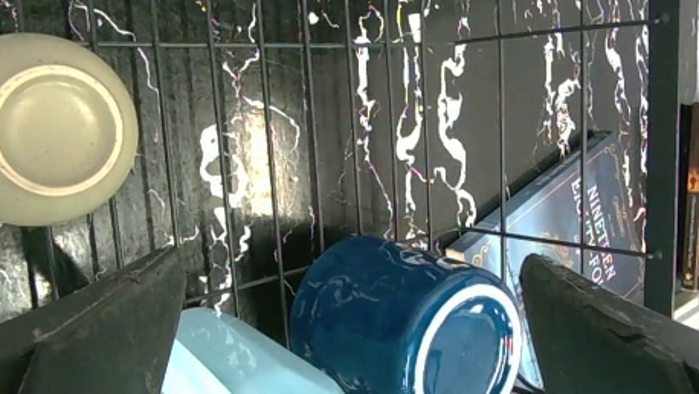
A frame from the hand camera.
[request] Moving the beige handled mug away from the photo's centre by pulling: which side is the puller on, right or left?
[reply] left
[request] If a vertical line swept across the image from left to right, which would it hit last: the beige handled mug or the navy cup?
[reply] the navy cup
[request] If you rotated this photo by 180 degrees, would the beige handled mug be the lower of the two, compared with the navy cup?
[reply] yes
